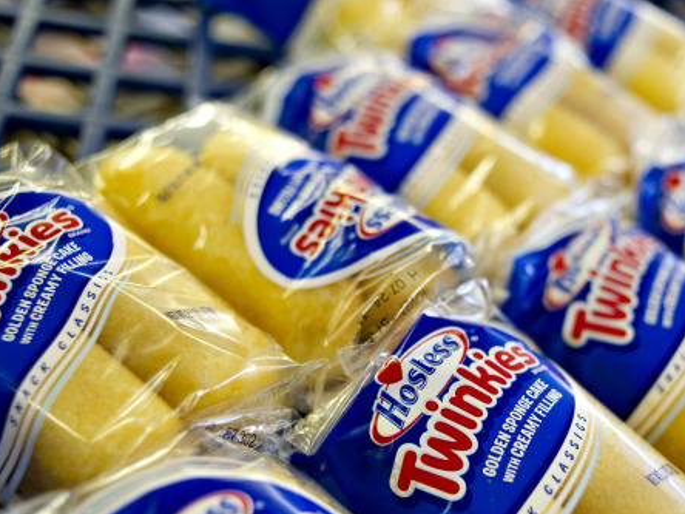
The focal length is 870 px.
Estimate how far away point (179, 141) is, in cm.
27.6
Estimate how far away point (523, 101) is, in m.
0.347
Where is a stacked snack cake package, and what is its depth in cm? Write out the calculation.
Pixel: (278, 227)
Endpoints: (108, 153), (438, 289)
Size in the image = sqrt((438 - 108)^2 + (289 - 153)^2) = 357 px
Actual size ≈ 10.5 cm
Depth = focal length * actual size / size in the image = 870 * 10.5 / 357 = 25.6 cm
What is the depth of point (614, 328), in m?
0.256
